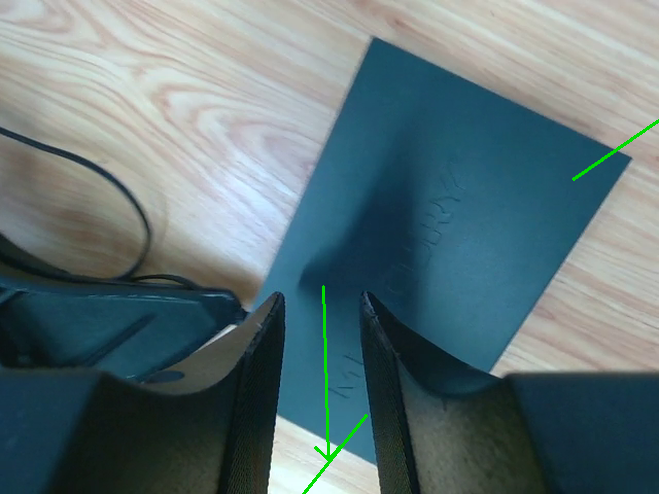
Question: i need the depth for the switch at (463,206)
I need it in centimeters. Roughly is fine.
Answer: 15 centimetres

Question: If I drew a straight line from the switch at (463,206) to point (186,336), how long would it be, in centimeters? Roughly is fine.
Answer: 12 centimetres

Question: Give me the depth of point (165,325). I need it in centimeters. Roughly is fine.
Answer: 17 centimetres

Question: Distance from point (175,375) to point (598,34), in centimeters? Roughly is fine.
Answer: 18 centimetres

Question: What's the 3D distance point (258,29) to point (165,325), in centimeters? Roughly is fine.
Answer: 13 centimetres

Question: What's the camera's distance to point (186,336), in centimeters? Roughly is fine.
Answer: 17 centimetres

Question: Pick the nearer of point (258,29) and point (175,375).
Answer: point (175,375)

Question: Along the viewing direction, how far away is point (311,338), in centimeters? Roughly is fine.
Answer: 17 centimetres

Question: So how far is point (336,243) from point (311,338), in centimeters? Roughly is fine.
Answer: 4 centimetres

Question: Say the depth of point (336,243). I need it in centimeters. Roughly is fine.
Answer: 16 centimetres

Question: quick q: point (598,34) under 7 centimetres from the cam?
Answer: no

